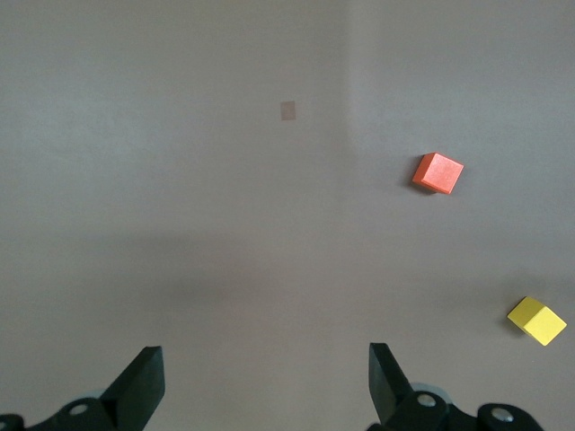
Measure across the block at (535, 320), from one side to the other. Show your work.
Actual size ≈ 5.1 cm
Edge pixels: (526, 332), (547, 308)
Apparent size = √((547 − 526)² + (332 − 308)²) = 32 px
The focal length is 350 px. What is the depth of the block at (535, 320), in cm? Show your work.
Distance from the camera = focal length × actual size ÷ apparent size = 350 × 5.1 ÷ 32 = 55.8 cm
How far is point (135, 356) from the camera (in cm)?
62.6
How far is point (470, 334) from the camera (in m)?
0.61
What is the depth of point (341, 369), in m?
0.62
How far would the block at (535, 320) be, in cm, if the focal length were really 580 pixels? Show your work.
Distance from the camera = focal length × actual size ÷ apparent size = 580 × 5.1 ÷ 32 = 92.4 cm
